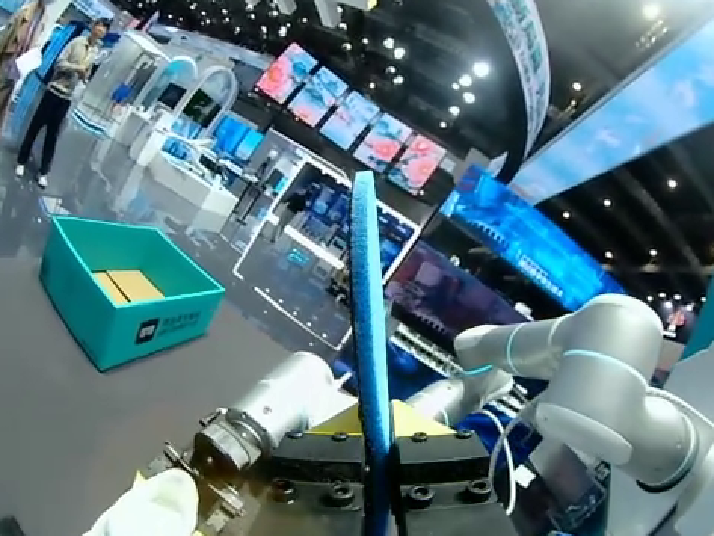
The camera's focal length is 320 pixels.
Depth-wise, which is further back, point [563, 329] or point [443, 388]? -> Farther: point [443, 388]
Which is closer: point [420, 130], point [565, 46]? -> It looks like point [565, 46] is nearer.
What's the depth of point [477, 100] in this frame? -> 4.73 m.
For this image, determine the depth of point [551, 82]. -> Depth: 3.55 m.
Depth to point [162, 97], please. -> Roughly 4.31 m from the viewpoint.
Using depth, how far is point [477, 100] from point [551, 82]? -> approx 1.43 m
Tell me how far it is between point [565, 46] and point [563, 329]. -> Best guess: 4.60 m.
